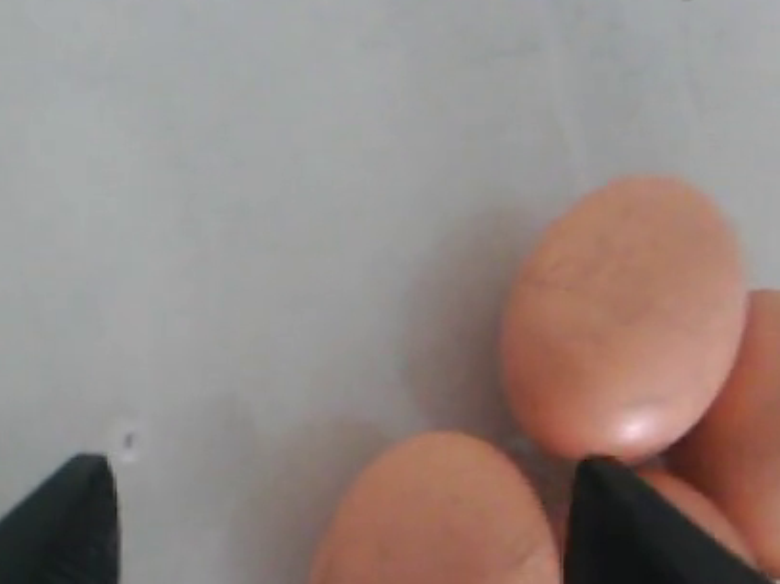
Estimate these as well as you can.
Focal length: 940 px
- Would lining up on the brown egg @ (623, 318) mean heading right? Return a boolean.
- true
